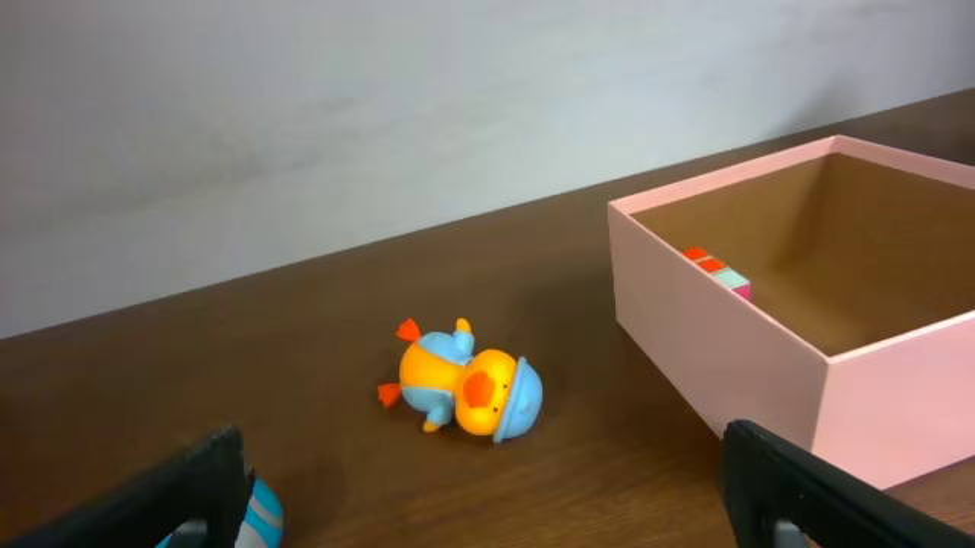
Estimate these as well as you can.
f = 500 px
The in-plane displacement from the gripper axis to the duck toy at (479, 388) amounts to 0.006 metres left and 0.116 metres down.
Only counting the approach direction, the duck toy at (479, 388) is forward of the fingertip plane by 0.162 metres.
